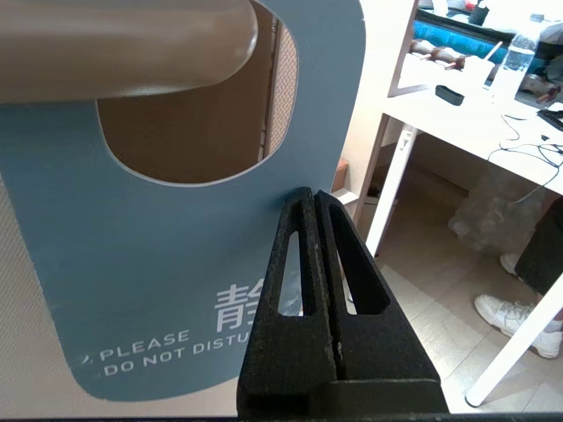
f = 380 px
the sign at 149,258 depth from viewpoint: 12.0 centimetres
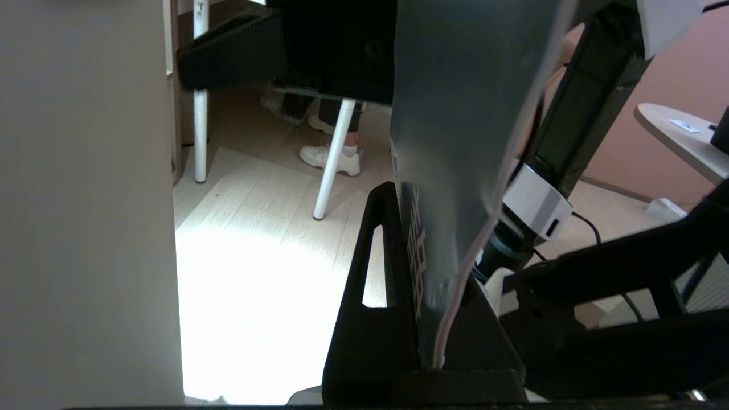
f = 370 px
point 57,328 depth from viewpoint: 37.5 centimetres
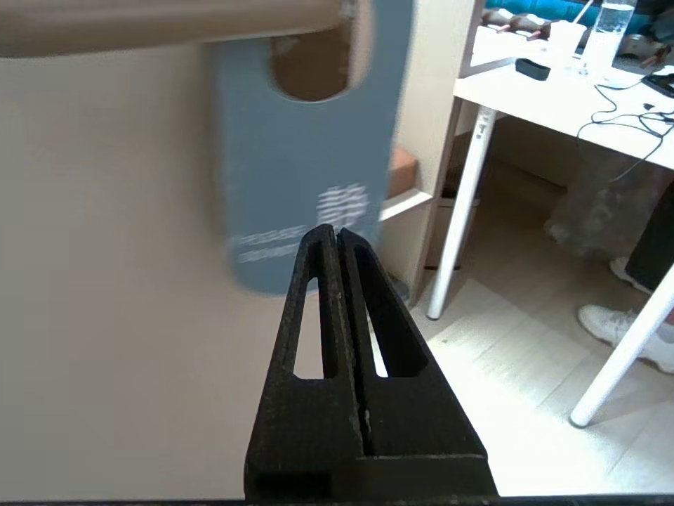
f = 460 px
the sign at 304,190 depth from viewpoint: 24.0 centimetres
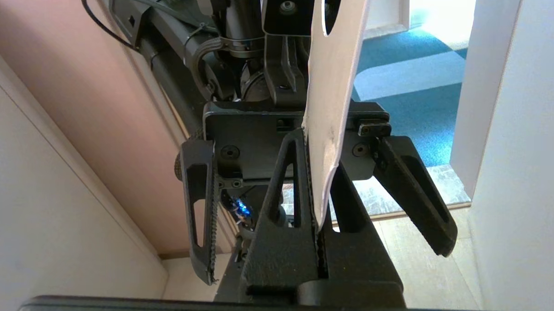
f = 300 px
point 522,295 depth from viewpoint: 58.3 centimetres
